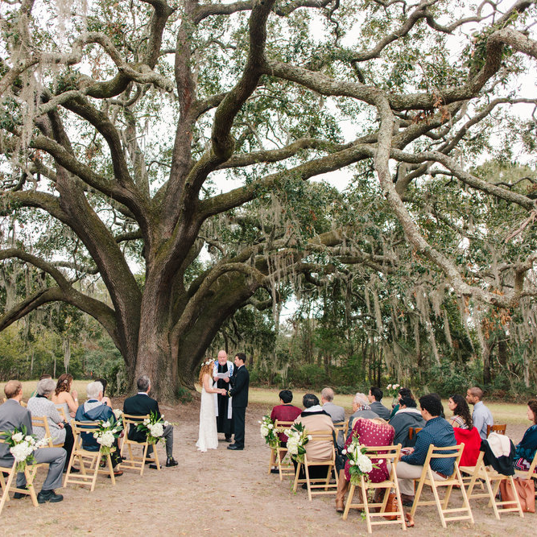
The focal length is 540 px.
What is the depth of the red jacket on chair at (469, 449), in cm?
499.6
